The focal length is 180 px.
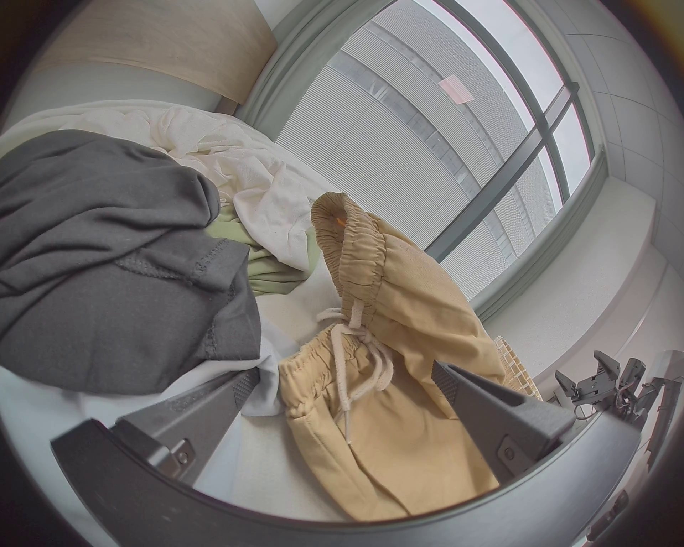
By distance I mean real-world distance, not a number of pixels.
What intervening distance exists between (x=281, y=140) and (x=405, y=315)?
1049 millimetres

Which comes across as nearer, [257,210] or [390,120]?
[257,210]

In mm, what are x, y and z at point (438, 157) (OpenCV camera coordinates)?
(559, -664, 874)

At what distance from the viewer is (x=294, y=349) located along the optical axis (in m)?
0.119

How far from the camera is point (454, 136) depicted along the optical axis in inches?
30.47

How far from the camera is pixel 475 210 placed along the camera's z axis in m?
1.139

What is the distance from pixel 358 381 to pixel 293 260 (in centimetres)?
12.1

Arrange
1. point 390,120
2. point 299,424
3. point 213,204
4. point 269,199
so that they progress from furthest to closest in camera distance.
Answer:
point 390,120
point 269,199
point 213,204
point 299,424

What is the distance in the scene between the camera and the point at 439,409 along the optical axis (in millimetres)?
148

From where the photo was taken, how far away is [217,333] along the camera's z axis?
0.228ft

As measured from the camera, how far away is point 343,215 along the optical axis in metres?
0.150

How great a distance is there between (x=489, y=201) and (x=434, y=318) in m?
1.494

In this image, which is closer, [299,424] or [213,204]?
[299,424]

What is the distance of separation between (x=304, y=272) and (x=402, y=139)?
99.8 centimetres

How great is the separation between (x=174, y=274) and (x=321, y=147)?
1.000m

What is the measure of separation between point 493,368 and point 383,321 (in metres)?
0.109

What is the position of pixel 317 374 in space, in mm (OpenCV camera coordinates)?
(-14, 58, 98)

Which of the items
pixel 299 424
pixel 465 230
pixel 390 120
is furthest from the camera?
pixel 465 230

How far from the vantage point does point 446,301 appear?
118 mm

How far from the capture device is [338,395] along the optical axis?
0.325 feet

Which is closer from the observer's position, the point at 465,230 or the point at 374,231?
the point at 374,231

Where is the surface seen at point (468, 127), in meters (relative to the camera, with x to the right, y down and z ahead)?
(0.696, -0.795, 0.708)

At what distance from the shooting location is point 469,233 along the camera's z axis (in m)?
1.205
